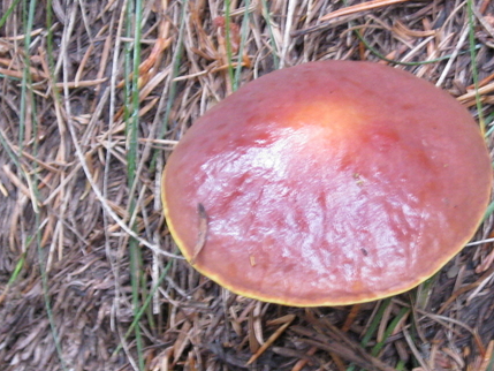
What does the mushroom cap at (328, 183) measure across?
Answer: 8.9 cm
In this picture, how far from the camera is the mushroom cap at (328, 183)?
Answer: 17.5 cm, roughly.
